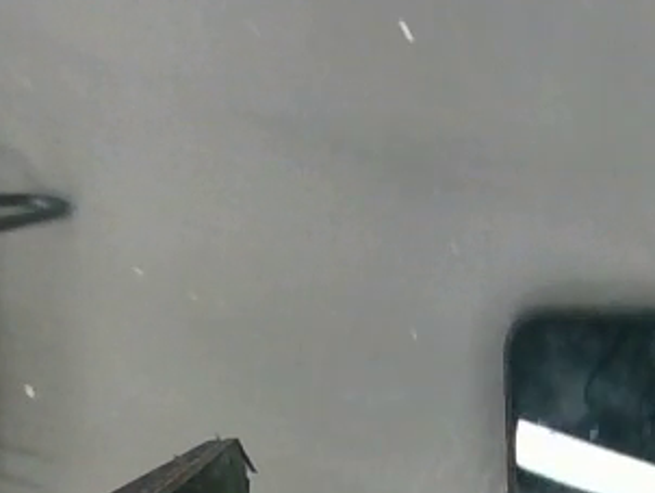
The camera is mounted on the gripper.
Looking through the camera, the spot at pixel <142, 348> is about 27.6 cm away.
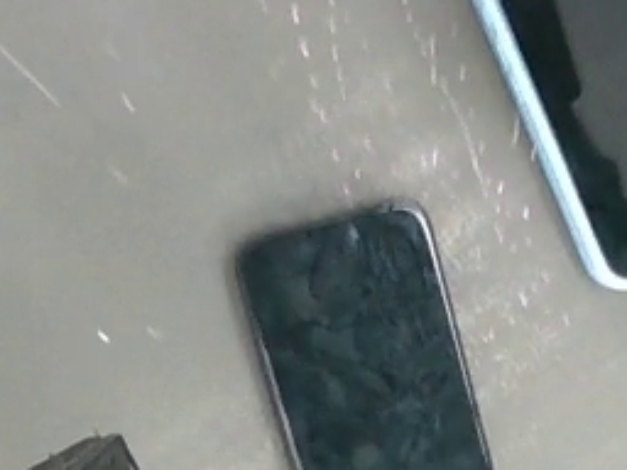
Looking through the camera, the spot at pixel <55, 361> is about 32.1 cm away.
